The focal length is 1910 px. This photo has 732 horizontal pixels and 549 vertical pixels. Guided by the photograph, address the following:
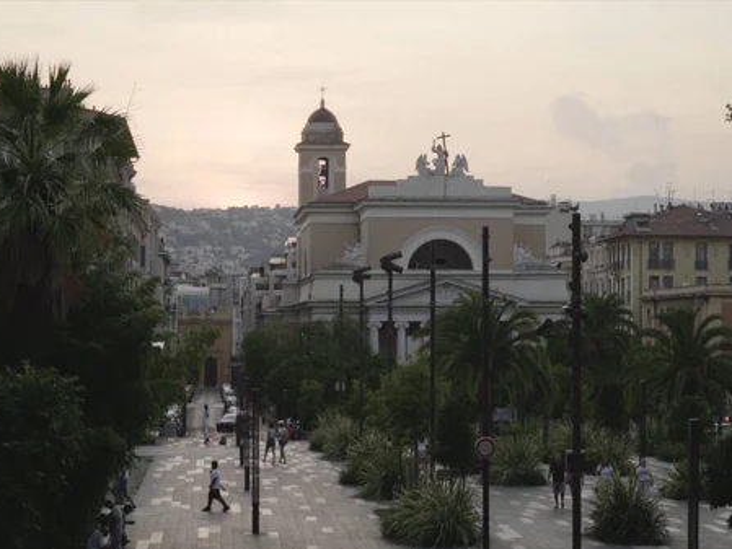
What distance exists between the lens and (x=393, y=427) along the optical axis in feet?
171

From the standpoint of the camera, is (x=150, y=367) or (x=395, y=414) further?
(x=395, y=414)

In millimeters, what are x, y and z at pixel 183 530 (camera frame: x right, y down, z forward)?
(-3675, 5152, 38489)

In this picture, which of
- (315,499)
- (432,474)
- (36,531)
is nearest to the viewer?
(36,531)

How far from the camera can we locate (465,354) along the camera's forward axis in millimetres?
54290

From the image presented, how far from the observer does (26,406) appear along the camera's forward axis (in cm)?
2229

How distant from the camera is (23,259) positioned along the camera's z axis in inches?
1003

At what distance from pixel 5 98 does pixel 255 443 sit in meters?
16.5

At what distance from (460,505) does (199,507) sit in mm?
10263

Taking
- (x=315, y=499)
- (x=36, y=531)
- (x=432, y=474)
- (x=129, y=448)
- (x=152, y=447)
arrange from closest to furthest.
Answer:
1. (x=36, y=531)
2. (x=129, y=448)
3. (x=432, y=474)
4. (x=315, y=499)
5. (x=152, y=447)

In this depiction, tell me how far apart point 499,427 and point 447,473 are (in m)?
21.8

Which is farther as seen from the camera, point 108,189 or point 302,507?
point 302,507

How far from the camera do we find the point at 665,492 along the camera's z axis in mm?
46928

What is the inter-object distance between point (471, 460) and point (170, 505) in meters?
7.55

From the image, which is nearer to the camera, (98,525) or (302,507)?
(98,525)

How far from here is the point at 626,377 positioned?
201ft

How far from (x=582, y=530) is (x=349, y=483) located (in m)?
14.1

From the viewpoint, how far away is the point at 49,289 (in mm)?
26034

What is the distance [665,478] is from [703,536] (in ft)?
50.4

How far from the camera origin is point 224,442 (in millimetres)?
77921

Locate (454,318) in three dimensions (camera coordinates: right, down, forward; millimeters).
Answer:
(2542, 1271, 55227)

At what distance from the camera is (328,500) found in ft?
151

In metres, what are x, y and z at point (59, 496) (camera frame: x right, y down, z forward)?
(-3.62, 2.62, 22.55)
